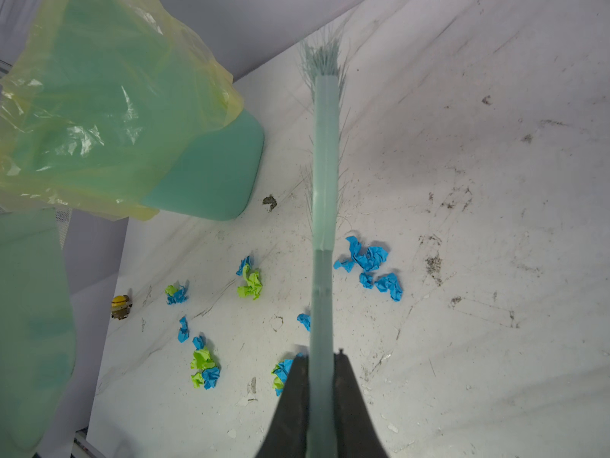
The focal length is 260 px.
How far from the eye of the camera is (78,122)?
9.51 inches

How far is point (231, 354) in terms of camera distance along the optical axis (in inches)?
15.62

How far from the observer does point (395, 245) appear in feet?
0.923

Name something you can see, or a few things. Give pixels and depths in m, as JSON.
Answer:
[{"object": "matching brush", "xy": [325, 178], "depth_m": 0.097}, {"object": "green bin", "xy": [115, 118], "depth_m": 0.255}]

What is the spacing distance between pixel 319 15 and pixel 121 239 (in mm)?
712

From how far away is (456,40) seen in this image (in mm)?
284

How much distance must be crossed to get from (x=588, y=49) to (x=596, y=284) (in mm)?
194

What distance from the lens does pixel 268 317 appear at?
1.206 ft

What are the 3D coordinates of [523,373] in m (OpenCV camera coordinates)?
(0.177, 0.109, 0.201)

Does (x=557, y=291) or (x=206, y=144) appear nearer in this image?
(x=557, y=291)

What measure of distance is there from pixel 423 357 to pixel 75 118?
383 millimetres

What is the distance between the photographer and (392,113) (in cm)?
31.5

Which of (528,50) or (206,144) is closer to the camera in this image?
(528,50)

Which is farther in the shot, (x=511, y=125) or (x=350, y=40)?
(x=350, y=40)

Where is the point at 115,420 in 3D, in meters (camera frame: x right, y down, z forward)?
(-0.382, 0.362, 0.553)

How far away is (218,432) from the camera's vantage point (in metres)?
0.380

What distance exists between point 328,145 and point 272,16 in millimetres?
473

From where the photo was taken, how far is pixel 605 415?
0.565 ft
